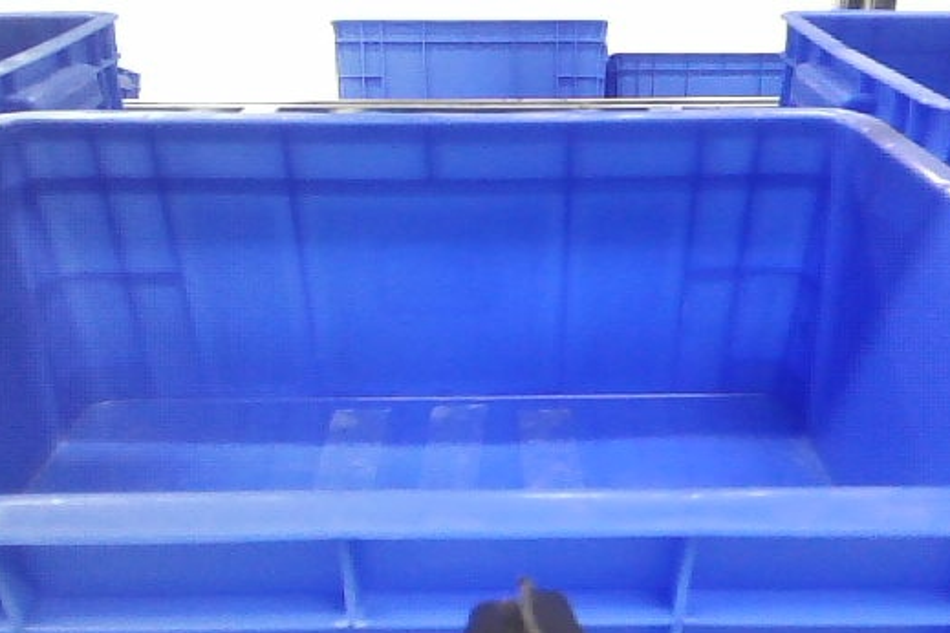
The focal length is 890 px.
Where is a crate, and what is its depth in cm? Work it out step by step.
Location: (388, 59)
Endpoints: (337, 59), (606, 59)
Span in pixels = 606 − 337 = 269 px
Real span ≈ 34.5 cm
Depth = focal length × real span ÷ span in pixels = 890 × 34.5 ÷ 269 = 114.1 cm
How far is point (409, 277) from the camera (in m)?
0.451
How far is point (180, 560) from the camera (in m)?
0.174
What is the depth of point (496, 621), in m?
0.105
